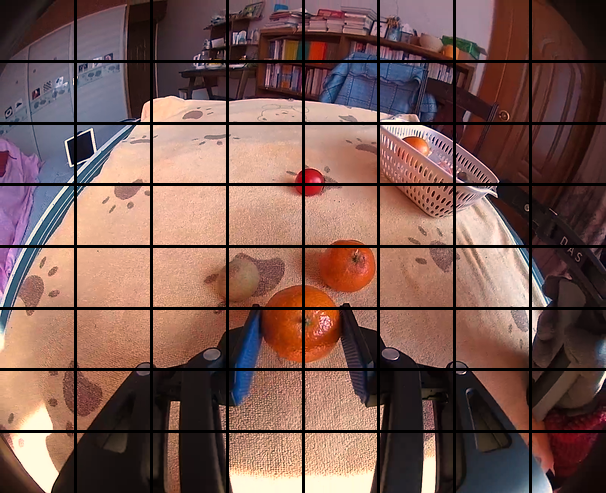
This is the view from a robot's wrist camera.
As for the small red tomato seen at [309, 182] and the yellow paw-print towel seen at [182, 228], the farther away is the small red tomato.
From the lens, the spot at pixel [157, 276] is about 157 millimeters away.
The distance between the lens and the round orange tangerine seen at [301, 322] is 102 millimeters.
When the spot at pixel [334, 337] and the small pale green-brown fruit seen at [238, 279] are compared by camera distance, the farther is the small pale green-brown fruit seen at [238, 279].
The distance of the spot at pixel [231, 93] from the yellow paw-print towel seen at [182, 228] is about 2843 millimeters.
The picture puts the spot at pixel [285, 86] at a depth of 1555 millimeters.
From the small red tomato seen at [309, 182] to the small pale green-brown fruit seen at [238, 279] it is 133 millimeters.
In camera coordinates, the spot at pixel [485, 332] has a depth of 157 millimeters.
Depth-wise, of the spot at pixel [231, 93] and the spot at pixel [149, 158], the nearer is the spot at pixel [149, 158].
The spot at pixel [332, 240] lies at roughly 206 millimeters from the camera.
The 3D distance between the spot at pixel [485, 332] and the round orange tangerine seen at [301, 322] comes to 186 millimeters.
